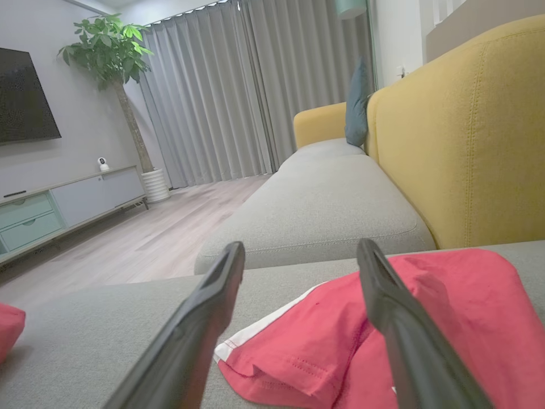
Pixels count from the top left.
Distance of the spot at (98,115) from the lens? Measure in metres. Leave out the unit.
3.20
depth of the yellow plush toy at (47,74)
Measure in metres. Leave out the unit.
No yellow plush toy in view
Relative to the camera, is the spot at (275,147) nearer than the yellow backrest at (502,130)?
No
